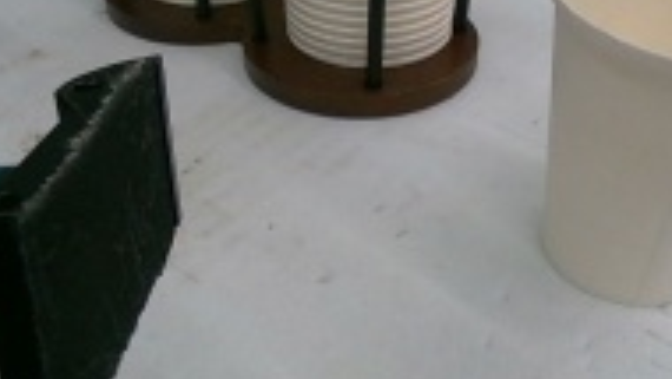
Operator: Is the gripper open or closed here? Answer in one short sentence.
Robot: I can't tell for sure, because only a single dark jaw is in view.
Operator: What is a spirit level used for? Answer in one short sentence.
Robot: It shows whether a surface is perfectly horizontal or vertical.
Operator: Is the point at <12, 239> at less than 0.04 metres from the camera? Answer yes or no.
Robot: no
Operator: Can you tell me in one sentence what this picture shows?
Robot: A pale cup stands on a whitish, slightly marked surface, with brown-based racks holding white stacked items behind it and a dark, worn gripper part at the left.
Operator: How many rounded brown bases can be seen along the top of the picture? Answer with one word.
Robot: Two
